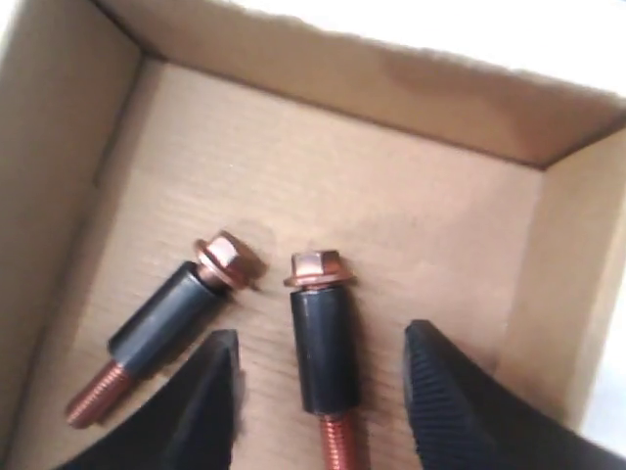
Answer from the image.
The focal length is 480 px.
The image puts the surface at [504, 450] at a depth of 0.07 m.
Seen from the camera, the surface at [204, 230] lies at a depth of 0.16 m.
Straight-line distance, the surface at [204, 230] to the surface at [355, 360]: 0.06 m.
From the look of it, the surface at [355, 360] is 0.14 m from the camera.
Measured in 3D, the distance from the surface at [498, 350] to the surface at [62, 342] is 0.14 m.
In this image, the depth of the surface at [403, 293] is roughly 0.15 m.
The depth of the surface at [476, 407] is 0.08 m.
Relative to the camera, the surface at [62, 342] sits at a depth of 0.16 m.
